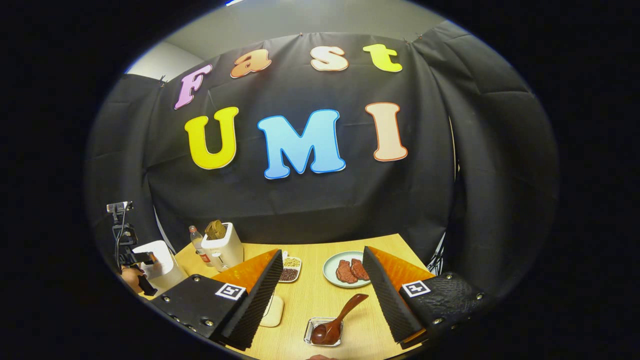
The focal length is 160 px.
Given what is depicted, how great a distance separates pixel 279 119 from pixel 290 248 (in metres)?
0.649

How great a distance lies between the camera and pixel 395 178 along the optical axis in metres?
0.666

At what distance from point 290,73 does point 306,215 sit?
29.07 inches

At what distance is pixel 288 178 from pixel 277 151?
139mm

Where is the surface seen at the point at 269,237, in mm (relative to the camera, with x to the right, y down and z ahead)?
(-251, 298, 719)

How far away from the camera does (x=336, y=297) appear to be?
371mm

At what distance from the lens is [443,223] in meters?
0.635

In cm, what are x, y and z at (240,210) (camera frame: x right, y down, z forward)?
(-38.4, 14.6, 68.6)

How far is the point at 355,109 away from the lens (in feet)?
1.954

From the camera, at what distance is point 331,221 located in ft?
2.314

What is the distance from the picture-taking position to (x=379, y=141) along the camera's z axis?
62.6 cm

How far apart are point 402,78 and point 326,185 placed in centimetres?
70.6

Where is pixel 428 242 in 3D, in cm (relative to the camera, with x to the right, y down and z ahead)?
(59.1, 36.6, 67.8)

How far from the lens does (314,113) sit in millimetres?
598

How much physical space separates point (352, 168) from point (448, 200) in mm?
532

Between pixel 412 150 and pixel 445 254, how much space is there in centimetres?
68.7

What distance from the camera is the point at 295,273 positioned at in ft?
1.625

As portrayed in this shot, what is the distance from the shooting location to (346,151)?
0.638 metres
